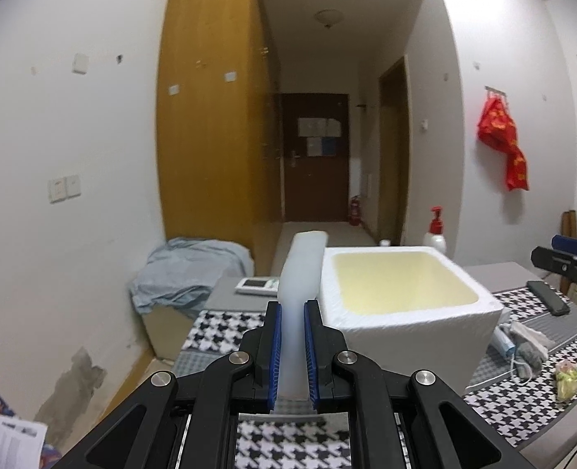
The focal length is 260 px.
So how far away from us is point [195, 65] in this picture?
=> Roughly 120.9 cm.
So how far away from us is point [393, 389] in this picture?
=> Roughly 6.4 cm.
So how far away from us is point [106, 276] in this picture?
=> Roughly 93.4 cm.
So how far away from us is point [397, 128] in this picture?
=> Roughly 247.9 cm.
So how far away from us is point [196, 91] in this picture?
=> Roughly 126.1 cm.
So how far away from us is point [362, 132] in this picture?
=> Roughly 346.1 cm.
